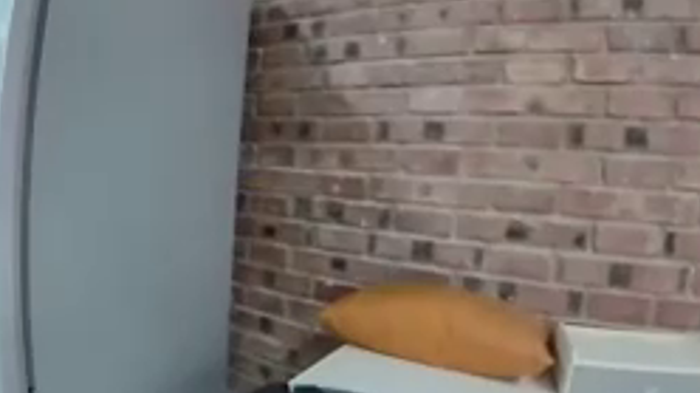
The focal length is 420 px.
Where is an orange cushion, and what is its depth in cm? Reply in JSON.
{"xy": [438, 326], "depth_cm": 62.9}
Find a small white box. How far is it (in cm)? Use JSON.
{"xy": [602, 366], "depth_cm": 49.5}
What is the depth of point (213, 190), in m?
0.90
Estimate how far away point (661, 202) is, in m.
0.59
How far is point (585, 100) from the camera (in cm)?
66.5
